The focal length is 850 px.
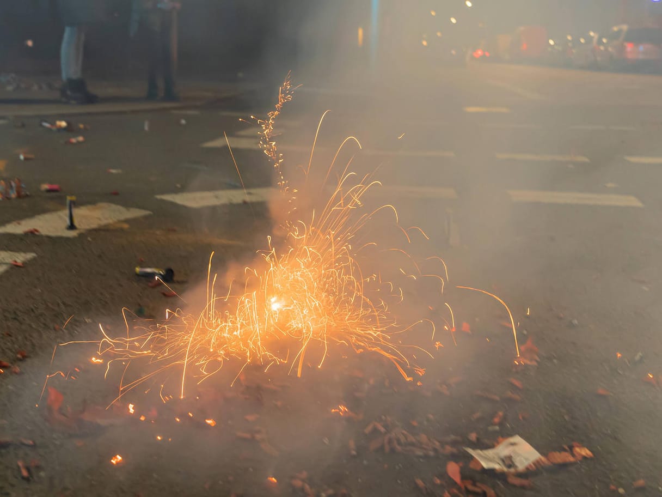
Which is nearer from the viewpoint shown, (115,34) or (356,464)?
(356,464)

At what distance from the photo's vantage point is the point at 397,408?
2776 mm

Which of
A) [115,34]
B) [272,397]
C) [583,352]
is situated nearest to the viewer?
[272,397]

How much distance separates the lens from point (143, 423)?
2.63 m

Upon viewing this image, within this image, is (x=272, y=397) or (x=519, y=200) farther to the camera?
(x=519, y=200)

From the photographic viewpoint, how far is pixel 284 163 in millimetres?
7947

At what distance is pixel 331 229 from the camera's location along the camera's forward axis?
5.07 m

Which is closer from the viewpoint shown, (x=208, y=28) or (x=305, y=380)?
(x=305, y=380)

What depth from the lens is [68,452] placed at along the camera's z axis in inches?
96.6

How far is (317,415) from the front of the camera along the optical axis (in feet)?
8.90

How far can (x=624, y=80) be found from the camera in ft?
75.0

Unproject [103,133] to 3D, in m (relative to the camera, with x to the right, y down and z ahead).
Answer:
(-2.53, -1.27, 9.53)

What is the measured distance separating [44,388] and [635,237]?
3.81 metres

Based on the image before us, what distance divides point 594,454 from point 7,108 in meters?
10.3

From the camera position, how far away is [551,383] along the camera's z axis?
3.02 m

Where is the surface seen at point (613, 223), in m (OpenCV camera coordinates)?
(1.90, -0.17, 5.70)

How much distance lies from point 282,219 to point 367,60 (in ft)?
80.6

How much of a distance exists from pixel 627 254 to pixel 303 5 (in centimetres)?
2389

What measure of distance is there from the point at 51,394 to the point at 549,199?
4.57 meters

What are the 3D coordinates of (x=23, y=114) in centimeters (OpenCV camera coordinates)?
(-383, -167, 1070)

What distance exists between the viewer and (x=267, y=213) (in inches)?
228

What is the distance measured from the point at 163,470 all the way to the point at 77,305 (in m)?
1.54

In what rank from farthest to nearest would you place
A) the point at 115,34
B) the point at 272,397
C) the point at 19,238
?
the point at 115,34 → the point at 19,238 → the point at 272,397
